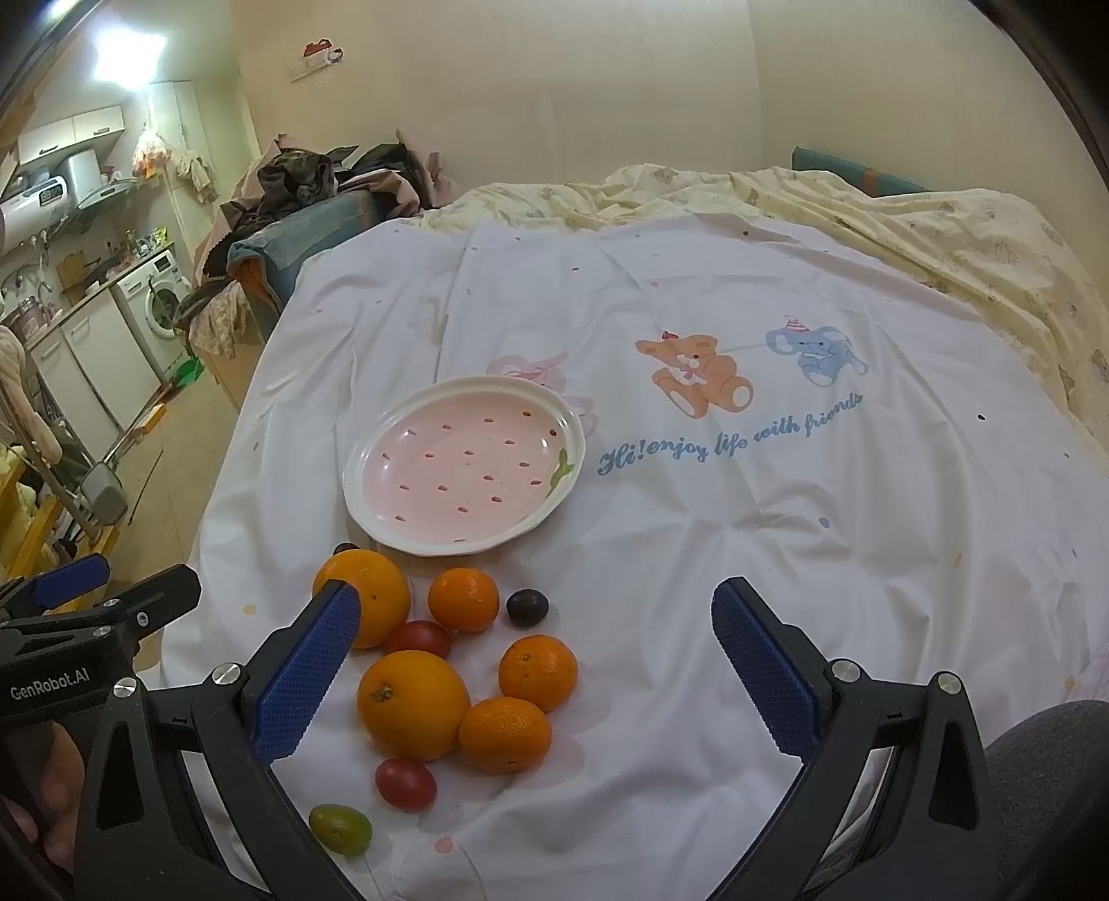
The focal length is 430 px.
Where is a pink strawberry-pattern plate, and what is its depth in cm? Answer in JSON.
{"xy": [375, 520], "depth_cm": 30.2}
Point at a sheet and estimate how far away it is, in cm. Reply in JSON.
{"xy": [763, 555], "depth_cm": 25.4}
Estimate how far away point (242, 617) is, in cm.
23.8
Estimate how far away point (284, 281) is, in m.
0.50
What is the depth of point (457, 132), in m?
1.21
